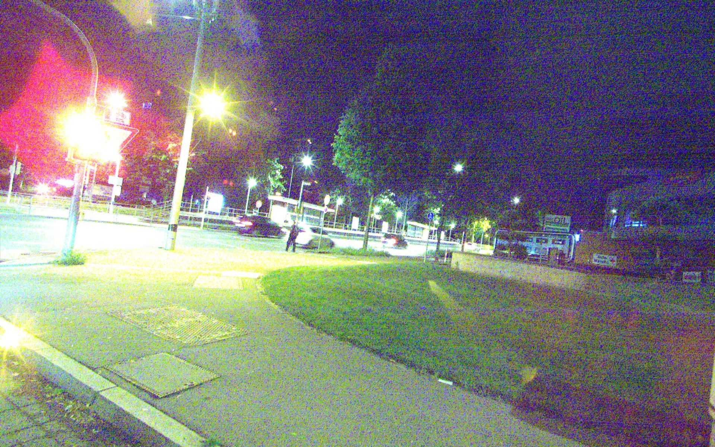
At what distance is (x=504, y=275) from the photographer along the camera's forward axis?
777 cm

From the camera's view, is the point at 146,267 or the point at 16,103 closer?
the point at 146,267

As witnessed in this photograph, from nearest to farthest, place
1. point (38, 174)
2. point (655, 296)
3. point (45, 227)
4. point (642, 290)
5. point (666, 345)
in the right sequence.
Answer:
point (666, 345)
point (655, 296)
point (642, 290)
point (45, 227)
point (38, 174)

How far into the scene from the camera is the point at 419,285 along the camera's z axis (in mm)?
6970

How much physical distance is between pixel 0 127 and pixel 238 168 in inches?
1005

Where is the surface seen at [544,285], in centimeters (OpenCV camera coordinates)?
(353, 95, 701)

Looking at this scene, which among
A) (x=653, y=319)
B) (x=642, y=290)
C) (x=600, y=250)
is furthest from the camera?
(x=600, y=250)

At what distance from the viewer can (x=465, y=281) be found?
23.3 feet

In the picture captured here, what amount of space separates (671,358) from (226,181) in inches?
2587

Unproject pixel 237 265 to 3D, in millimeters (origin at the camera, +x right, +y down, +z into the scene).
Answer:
(-3643, 906, 10960)

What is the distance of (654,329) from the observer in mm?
5373

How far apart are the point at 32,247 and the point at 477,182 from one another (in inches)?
1354

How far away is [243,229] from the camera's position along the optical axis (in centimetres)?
2736

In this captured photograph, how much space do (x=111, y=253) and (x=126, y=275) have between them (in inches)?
174

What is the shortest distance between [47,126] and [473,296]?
53.9 metres

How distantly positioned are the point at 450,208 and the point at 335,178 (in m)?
42.0

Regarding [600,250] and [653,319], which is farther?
[600,250]

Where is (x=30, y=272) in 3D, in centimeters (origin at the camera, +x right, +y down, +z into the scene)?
(-630, 71, 706)

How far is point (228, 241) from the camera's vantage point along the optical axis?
21.8 meters

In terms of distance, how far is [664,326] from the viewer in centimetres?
557

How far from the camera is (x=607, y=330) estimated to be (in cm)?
515

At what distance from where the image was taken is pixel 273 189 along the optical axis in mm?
55943

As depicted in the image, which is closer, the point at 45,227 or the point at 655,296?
the point at 655,296
